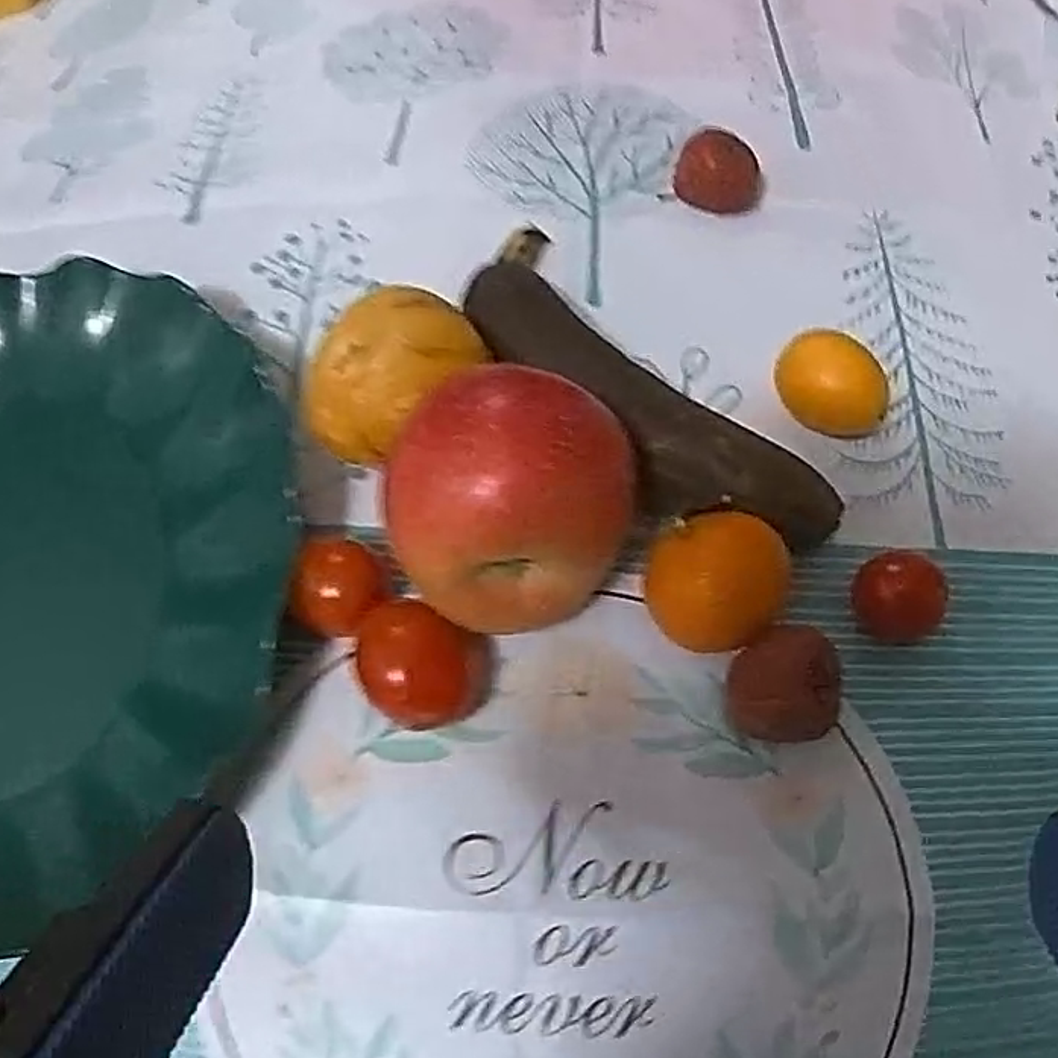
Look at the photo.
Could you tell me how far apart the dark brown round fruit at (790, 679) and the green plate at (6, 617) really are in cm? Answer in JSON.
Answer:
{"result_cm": 24.1}
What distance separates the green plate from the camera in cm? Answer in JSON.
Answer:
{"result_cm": 25.0}
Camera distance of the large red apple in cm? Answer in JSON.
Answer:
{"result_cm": 21.6}
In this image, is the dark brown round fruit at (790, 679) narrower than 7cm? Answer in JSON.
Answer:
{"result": true}
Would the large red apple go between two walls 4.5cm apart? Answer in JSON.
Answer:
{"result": false}
